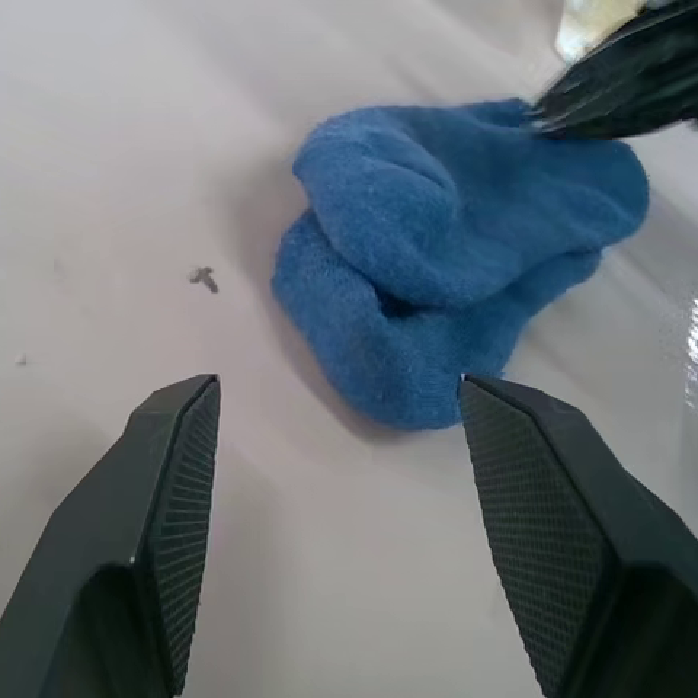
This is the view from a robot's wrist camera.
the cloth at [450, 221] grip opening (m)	0.088
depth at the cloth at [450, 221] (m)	0.162
